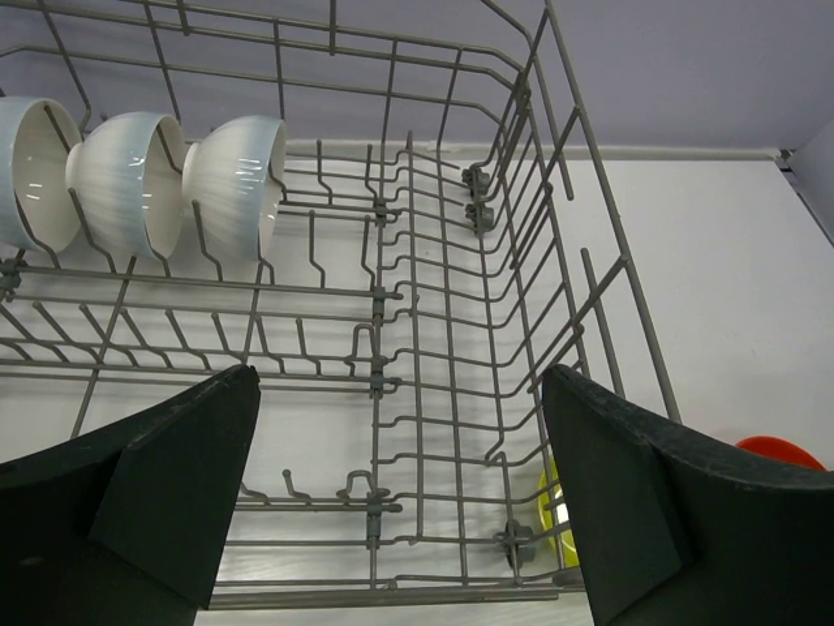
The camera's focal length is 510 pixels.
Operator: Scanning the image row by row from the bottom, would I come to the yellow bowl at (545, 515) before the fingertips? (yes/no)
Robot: yes
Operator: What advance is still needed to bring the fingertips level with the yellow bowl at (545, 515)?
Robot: 46 mm
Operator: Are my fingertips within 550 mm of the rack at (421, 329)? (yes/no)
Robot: yes
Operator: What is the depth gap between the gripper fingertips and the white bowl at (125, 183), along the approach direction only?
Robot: 221 mm
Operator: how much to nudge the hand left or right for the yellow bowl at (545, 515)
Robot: 101 mm to the right
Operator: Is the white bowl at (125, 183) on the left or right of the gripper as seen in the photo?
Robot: left
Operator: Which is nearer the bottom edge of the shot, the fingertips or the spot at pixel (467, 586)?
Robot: the spot at pixel (467, 586)
